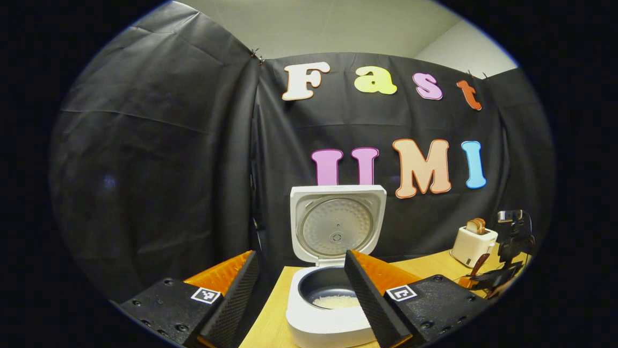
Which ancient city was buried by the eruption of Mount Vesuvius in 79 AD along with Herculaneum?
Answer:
Pompeii
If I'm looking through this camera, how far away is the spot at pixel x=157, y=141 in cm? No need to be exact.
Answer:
30 centimeters
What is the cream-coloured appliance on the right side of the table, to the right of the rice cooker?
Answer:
It is a toaster with bread sticking out of the top.
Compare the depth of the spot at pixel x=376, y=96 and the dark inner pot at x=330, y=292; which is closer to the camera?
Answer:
the dark inner pot at x=330, y=292
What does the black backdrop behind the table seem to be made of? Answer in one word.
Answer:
Fabric
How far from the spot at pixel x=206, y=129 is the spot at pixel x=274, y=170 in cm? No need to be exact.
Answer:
38 centimeters
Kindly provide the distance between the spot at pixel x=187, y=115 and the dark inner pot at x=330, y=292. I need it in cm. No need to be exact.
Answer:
73 centimeters
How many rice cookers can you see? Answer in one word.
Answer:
One
